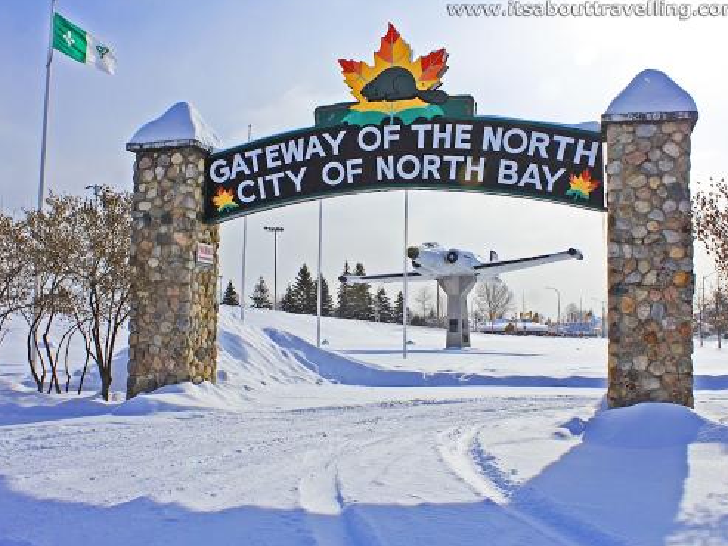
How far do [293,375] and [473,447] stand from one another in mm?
10341

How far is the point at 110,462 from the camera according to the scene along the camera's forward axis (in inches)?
226

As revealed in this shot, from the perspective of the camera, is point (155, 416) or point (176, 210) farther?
point (176, 210)

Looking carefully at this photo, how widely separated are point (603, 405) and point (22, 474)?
7002mm

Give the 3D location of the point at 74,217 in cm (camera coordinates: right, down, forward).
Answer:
(-467, -89, 1065)

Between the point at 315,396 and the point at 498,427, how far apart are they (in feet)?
16.7

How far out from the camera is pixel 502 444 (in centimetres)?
641

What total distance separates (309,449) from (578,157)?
247 inches

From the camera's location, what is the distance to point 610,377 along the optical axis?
8.78 m

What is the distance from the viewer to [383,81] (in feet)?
35.8

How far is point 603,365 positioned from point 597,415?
17119 mm

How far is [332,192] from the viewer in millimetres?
11272

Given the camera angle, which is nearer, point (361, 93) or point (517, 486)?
point (517, 486)

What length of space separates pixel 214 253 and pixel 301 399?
2.99 meters

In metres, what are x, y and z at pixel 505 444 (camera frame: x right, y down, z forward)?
(1.37, 1.67, 6.41)

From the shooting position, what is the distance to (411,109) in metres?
10.9

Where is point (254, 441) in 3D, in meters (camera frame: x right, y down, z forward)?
(-1.12, 1.73, 6.77)

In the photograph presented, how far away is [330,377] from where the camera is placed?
17711mm

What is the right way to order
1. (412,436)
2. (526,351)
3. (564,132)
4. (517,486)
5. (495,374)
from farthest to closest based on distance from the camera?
(526,351)
(495,374)
(564,132)
(412,436)
(517,486)

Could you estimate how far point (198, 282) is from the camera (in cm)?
1114

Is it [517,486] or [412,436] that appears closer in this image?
[517,486]

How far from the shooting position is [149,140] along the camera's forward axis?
10917mm

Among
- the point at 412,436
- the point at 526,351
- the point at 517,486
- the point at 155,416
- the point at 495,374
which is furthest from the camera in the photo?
the point at 526,351
